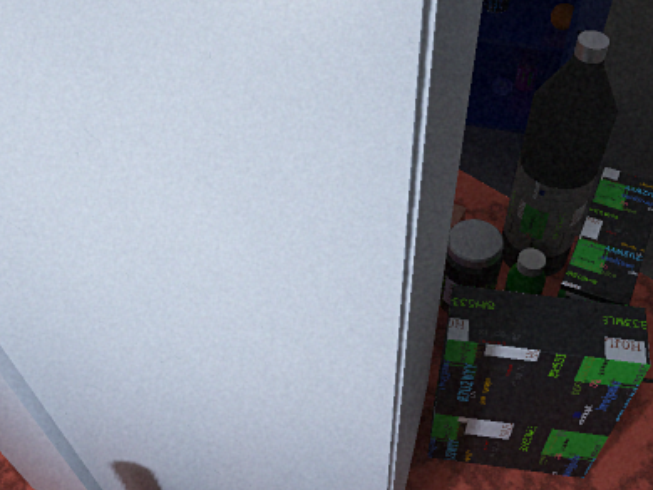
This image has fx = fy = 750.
Point column 623, row 201 is how far from the camera? [m] No need to be exact.
Approx. 0.71 m
Let me check the distance from the jar @ column 471, row 258 to point column 22, row 410. [m] No need to be exact.
Approx. 0.46 m
Point column 22, row 410 — depth? [m] No need to be exact.
Approx. 0.54 m
Checking: how far is the jar @ column 471, row 258 from my camera right now? [m] No need to be exact.
Approx. 0.80 m
What distance is point column 545, row 64 from the camera at? [m] No need to be exact.
Approx. 2.41 m
How far from the camera would you say point column 4, row 355 is? [m] No need to be exact.
Approx. 0.49 m
Find the real distance, not the image one, between point column 550, row 266 and point column 545, row 64. [m] No need to be exact.
Approx. 1.68 m
